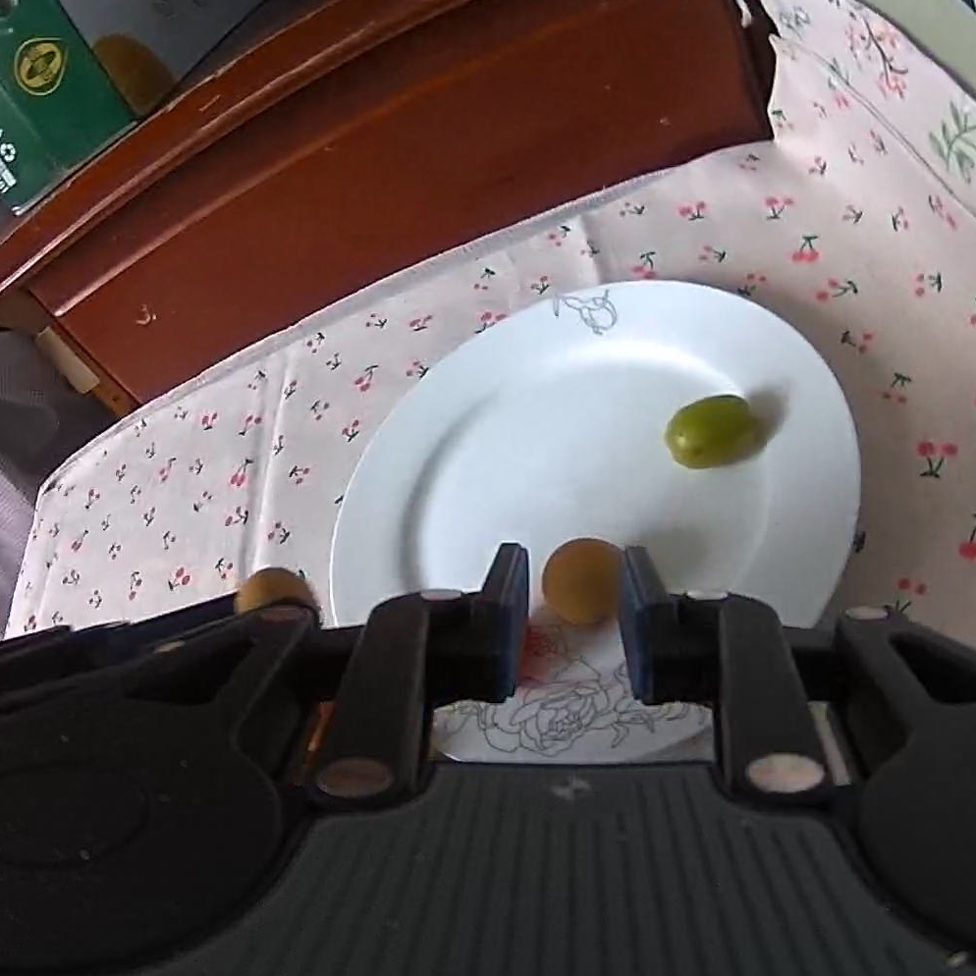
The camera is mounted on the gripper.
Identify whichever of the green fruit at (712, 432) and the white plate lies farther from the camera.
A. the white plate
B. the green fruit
A
